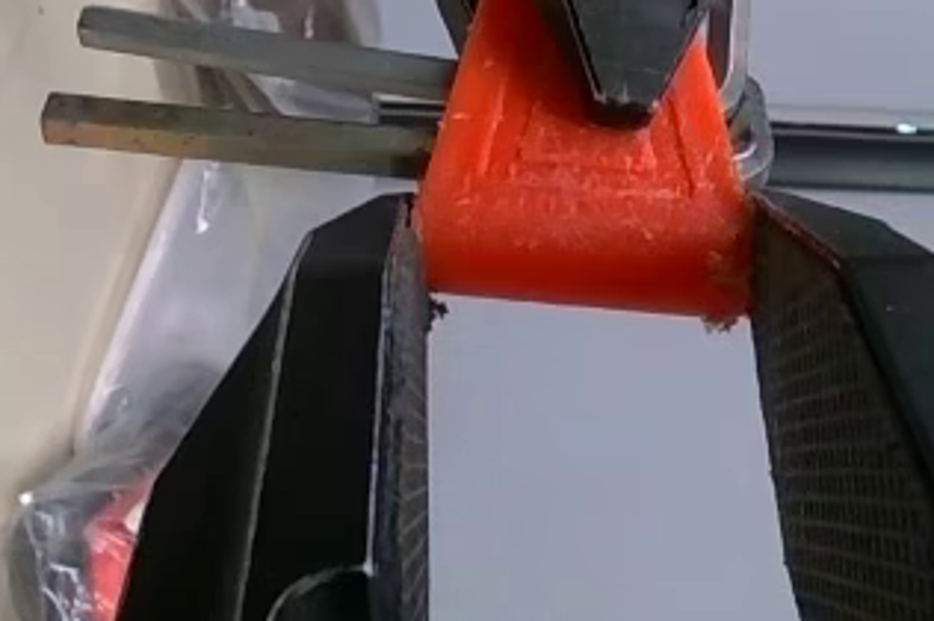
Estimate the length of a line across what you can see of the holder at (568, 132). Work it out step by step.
Real size ≈ 2.5 cm
Edges: (445, 118), (733, 151)
Apparent size = √((733 − 445)² + (151 − 118)²) = 290 px
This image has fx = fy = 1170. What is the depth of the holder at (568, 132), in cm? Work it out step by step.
Distance = focal length × real size / apparent size = 1170 × 2.5 / 290 = 10.1 cm
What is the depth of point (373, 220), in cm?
8.9
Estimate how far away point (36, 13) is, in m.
0.419
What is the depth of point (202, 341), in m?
0.526
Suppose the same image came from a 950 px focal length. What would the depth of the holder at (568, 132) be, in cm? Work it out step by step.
Distance = focal length × real size / apparent size = 950 × 2.5 / 290 = 8.2 cm
